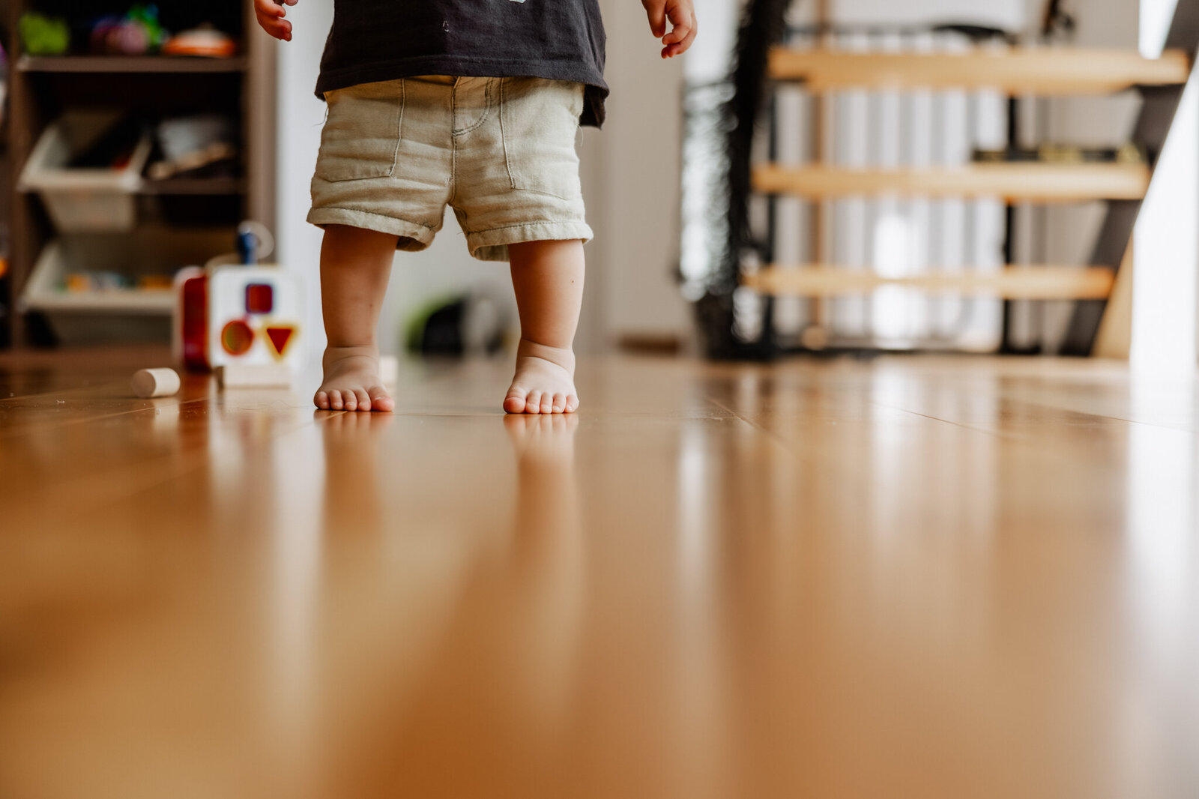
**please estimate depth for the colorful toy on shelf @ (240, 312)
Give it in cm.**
229.1 cm

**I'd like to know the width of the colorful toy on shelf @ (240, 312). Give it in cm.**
18.2 cm

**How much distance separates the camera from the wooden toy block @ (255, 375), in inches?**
79.7 in

